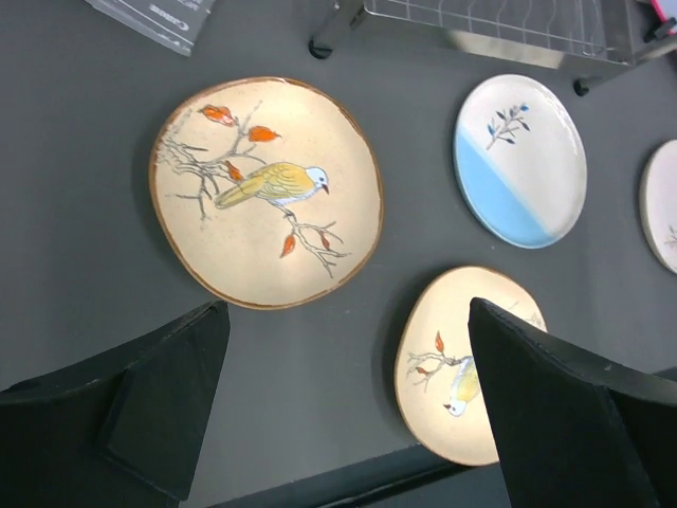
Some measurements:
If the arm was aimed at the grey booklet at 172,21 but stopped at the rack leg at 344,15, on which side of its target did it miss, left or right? right
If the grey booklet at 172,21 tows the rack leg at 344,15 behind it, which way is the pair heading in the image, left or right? left
